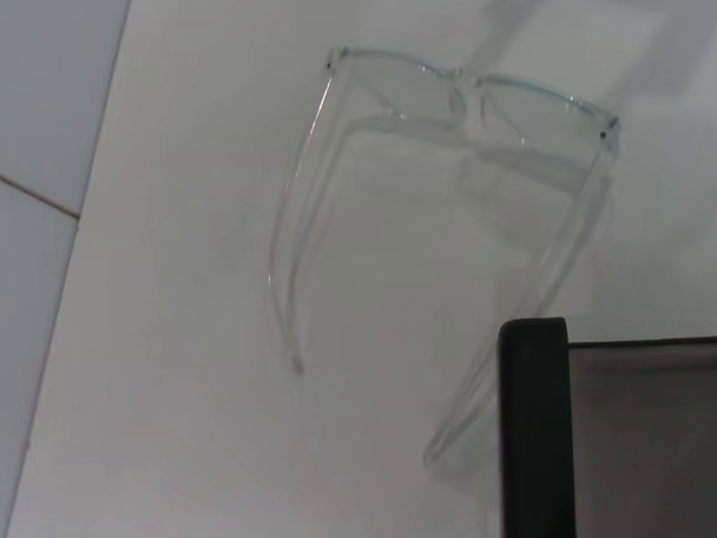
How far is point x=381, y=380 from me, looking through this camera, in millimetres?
311 millimetres
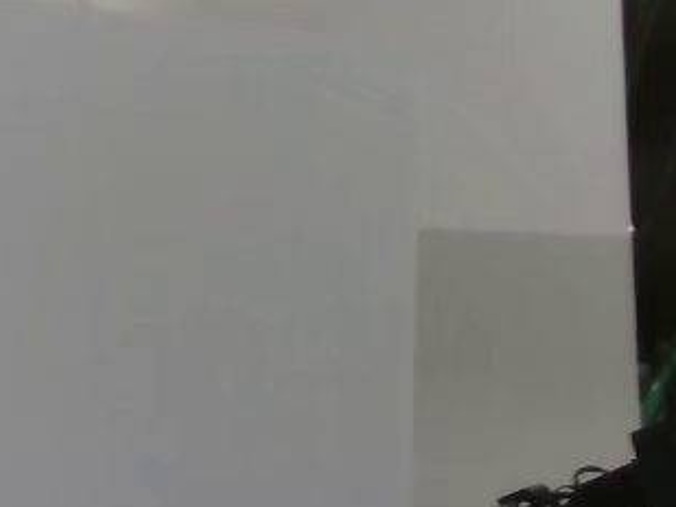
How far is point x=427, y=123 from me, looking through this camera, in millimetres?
2018 millimetres
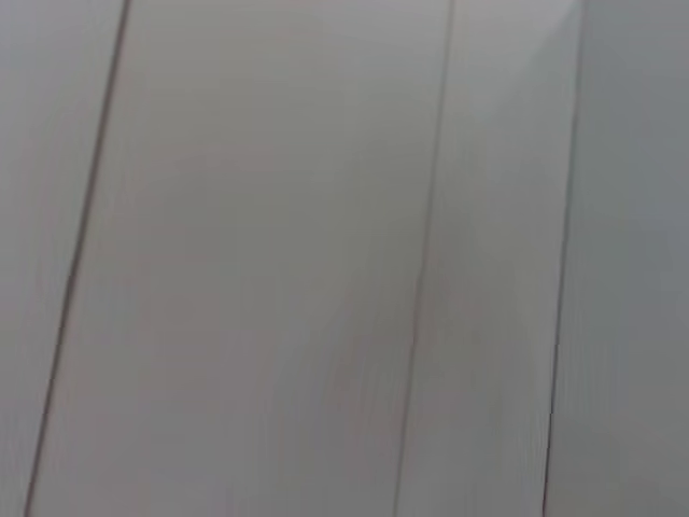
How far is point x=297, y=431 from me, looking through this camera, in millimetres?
578 millimetres
